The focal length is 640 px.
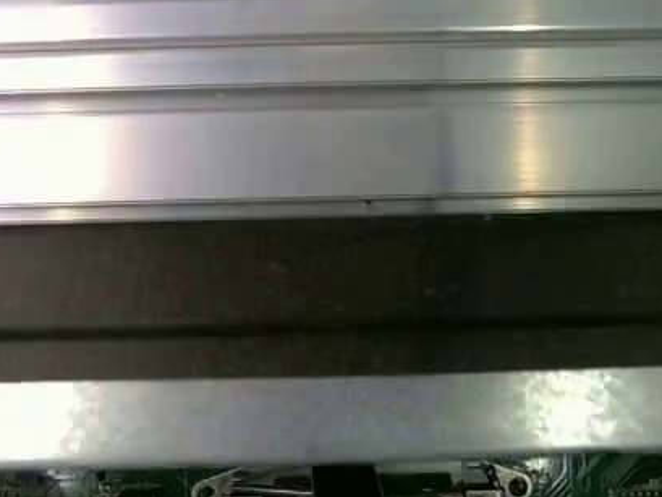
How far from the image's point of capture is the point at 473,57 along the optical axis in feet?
0.73

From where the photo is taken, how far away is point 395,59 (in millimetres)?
223

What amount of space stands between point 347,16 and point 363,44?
0.01m

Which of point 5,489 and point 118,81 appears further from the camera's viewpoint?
point 118,81

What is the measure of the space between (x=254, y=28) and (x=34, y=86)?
0.08 metres

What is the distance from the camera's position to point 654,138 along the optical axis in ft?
0.75

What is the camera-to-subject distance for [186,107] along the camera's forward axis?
0.729ft

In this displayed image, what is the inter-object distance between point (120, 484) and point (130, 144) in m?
0.11

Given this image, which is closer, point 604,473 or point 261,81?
point 604,473

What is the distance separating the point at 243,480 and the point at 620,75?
185mm

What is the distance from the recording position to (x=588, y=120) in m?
0.23

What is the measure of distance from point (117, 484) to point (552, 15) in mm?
211

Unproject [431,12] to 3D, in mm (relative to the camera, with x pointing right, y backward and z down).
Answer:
(35, -223, -83)

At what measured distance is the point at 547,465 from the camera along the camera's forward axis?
19.9 cm

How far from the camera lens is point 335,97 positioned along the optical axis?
8.82 inches

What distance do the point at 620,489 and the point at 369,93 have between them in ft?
0.49

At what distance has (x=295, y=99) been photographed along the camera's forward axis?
22.4cm

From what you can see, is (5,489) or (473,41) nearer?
(5,489)

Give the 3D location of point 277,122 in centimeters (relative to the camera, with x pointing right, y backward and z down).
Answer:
(-1.9, -22.4, -4.4)

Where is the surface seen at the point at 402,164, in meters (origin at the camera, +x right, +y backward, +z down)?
(0.025, -0.225, -0.030)

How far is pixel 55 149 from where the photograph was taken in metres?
0.22
